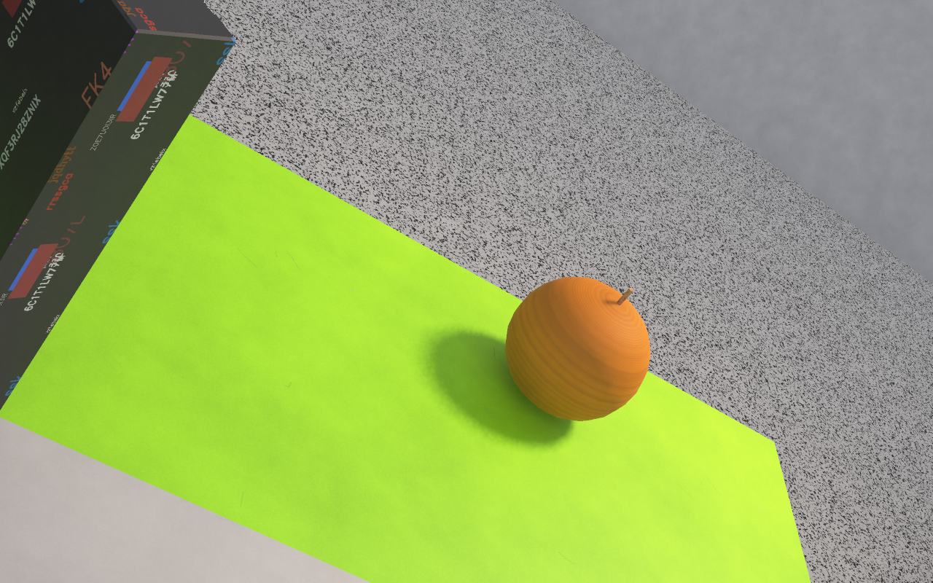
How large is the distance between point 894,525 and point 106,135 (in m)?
2.35

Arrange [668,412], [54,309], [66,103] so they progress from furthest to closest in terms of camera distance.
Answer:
[668,412]
[54,309]
[66,103]

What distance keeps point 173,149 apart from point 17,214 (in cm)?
26.9

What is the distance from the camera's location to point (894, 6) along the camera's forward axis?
335.8 centimetres

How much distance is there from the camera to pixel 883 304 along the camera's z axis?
334.6cm

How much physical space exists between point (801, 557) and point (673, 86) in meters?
2.86

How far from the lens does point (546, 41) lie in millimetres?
3263

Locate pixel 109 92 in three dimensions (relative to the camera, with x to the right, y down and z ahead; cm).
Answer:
(-10.0, -5.6, 40.3)

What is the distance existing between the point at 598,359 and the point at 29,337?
0.29 m

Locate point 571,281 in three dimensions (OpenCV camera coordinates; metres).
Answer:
(0.052, -0.005, 0.704)

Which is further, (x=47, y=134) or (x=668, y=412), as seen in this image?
(x=668, y=412)

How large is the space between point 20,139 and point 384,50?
2.32 metres

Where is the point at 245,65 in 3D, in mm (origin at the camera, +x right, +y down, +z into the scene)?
(-363, -371, 2347)

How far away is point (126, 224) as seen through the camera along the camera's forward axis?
24.73 inches

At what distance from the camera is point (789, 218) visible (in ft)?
11.11

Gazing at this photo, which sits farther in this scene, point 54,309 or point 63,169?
point 54,309

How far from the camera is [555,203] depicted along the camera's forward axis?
2.67m

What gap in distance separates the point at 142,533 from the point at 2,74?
172 mm

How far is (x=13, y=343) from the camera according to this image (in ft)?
1.55

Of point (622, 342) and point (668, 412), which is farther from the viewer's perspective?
point (668, 412)

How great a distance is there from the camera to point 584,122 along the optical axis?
304.9 cm

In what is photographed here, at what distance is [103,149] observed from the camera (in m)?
0.42

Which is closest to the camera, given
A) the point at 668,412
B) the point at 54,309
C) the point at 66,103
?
the point at 66,103
